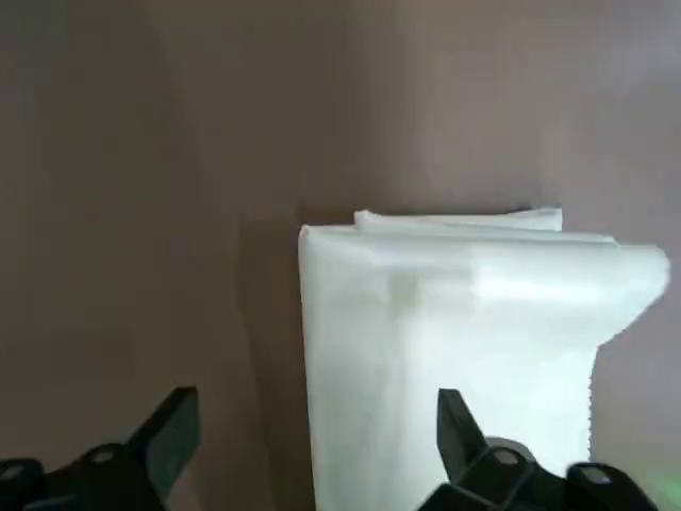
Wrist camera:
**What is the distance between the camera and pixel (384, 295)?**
20.2 centimeters

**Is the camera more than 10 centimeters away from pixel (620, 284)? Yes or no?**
yes

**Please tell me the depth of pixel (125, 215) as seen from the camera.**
17.8 centimeters

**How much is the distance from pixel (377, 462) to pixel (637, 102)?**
33.3 centimeters

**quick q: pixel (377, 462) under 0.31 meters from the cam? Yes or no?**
yes

